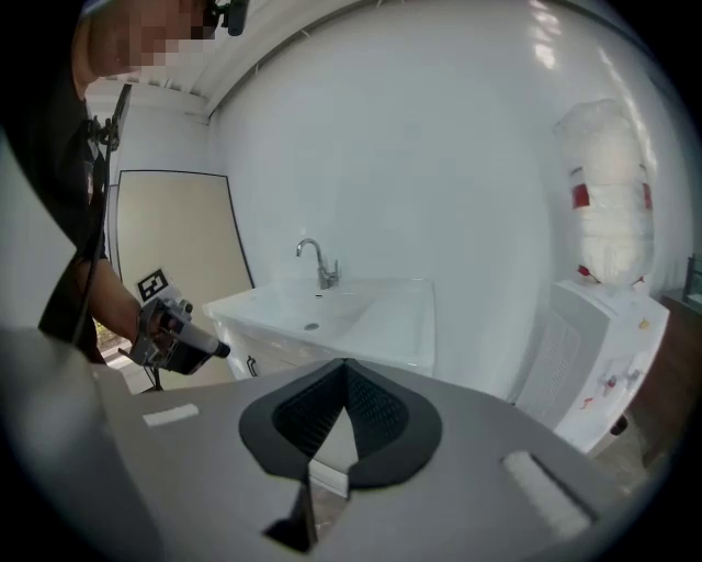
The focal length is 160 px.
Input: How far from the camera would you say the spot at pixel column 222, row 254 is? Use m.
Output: I'd say 1.108m.
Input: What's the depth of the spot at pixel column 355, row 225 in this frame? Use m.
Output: I'd say 0.777m.
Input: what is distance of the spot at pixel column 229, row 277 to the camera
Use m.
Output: That's 1.135m.
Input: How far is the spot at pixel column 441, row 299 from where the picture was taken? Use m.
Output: Somewhere near 0.668m.
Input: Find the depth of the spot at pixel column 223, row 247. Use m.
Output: Looks like 1.124m.
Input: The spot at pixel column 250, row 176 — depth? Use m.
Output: That's 1.046m.
